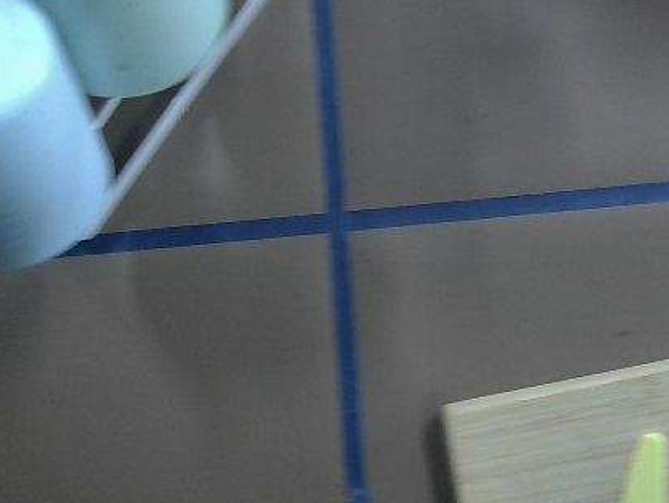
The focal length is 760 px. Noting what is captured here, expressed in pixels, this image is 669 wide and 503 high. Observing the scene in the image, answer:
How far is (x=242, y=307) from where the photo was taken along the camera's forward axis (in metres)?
0.38

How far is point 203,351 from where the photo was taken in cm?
37.7

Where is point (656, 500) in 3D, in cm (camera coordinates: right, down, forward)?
(15.1, 11.7, 34.9)

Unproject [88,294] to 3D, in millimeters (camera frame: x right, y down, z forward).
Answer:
(-120, 21, 380)

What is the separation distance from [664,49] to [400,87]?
0.431 ft

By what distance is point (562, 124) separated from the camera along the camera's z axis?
0.37m

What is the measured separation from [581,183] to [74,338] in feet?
0.85

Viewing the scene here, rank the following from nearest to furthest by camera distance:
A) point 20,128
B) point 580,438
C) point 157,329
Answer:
point 20,128 < point 580,438 < point 157,329

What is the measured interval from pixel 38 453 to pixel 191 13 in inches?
9.16

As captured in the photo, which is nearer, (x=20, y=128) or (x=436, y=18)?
(x=20, y=128)

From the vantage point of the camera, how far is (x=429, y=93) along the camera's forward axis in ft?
1.21

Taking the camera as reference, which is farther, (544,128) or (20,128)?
(544,128)

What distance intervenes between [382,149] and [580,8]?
0.391 feet

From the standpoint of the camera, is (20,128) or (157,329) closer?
(20,128)

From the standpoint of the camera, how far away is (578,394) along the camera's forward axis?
1.156 feet

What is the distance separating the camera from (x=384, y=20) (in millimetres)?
371

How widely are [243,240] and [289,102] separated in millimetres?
72

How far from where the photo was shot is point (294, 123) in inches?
14.73

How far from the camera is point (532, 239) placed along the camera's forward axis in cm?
36.7

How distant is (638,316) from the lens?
0.36 metres

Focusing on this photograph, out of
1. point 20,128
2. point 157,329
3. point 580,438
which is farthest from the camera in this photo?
point 157,329

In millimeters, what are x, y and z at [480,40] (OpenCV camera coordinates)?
(72, -104, 368)

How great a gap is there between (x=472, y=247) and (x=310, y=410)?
112mm
